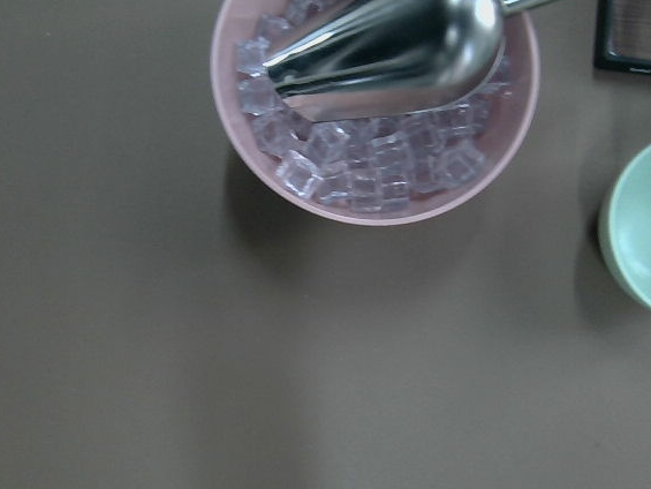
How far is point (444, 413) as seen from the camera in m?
0.398

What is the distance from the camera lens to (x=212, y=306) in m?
0.407

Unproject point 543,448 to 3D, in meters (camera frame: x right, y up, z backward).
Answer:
(0.163, -0.152, -0.394)

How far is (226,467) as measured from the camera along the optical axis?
0.396 m

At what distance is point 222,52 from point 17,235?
21.8 cm

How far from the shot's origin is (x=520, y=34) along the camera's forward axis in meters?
0.330

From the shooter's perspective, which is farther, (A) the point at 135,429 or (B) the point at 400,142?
(A) the point at 135,429

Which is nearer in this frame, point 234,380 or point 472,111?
point 472,111

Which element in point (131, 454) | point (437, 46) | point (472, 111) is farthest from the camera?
point (131, 454)

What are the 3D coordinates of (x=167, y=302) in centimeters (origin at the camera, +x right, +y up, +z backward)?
(-12.0, -4.4, -40.7)

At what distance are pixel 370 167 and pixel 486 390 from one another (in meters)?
0.190

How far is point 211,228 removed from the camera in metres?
0.412

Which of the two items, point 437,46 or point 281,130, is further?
point 281,130

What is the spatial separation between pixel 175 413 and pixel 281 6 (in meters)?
0.304

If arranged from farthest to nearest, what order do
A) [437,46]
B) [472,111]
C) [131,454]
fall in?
1. [131,454]
2. [472,111]
3. [437,46]

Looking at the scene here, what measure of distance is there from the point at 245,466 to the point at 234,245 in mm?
165

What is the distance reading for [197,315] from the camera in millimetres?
406

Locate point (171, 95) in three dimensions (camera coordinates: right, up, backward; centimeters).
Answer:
(-12.1, 11.7, -42.2)

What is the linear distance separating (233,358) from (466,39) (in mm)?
271

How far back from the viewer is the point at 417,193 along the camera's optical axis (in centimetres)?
35.6

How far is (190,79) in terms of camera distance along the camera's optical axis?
1.386ft

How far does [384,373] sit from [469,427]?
2.96 inches

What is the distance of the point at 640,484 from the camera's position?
0.391m
